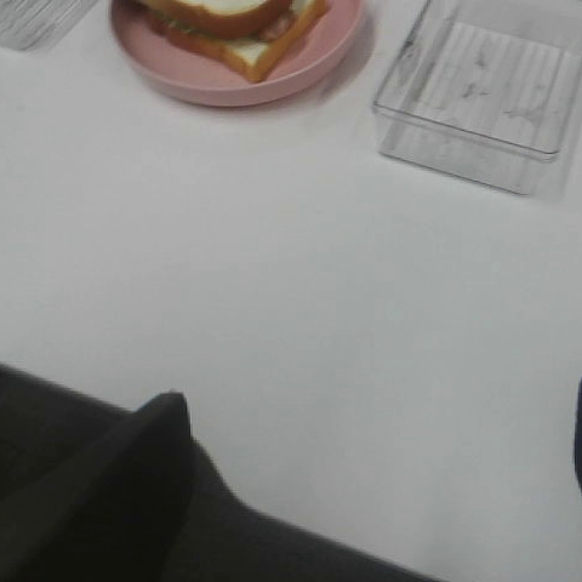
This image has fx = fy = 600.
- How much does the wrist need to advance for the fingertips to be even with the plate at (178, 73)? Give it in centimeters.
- 41.3 cm
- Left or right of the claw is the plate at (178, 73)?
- left
